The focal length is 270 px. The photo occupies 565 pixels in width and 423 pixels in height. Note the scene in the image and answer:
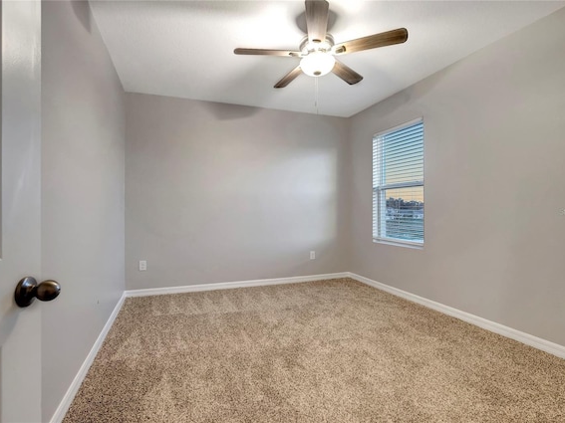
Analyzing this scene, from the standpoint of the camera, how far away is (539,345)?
2071 mm

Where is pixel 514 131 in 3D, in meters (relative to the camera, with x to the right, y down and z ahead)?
(1.84, -0.63, 2.22)

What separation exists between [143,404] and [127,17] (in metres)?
2.50

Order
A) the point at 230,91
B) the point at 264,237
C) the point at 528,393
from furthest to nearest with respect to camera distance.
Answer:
the point at 264,237
the point at 230,91
the point at 528,393

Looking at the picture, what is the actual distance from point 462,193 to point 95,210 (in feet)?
10.1

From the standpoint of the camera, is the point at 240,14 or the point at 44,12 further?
the point at 240,14

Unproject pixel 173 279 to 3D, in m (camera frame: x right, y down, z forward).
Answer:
(-1.34, 0.84, 3.35)

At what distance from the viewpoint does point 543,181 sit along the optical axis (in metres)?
2.06

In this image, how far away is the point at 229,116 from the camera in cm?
357

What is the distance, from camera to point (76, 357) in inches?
60.1

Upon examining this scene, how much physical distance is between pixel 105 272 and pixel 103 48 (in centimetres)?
181

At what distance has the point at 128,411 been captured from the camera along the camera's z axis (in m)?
1.38

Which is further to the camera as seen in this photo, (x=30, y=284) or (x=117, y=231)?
(x=117, y=231)

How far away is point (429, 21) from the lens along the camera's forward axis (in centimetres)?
206

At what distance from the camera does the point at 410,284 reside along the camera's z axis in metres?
3.14

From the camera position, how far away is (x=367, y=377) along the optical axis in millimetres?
1686

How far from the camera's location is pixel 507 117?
2264mm

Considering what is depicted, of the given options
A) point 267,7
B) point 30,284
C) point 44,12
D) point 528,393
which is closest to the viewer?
point 30,284

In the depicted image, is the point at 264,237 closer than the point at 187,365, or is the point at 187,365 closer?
the point at 187,365

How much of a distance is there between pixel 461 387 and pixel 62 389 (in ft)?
7.08

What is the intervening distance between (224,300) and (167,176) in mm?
1634

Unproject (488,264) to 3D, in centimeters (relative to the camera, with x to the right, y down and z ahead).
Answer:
(177, 45, 240)

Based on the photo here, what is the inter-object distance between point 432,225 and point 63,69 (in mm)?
3191
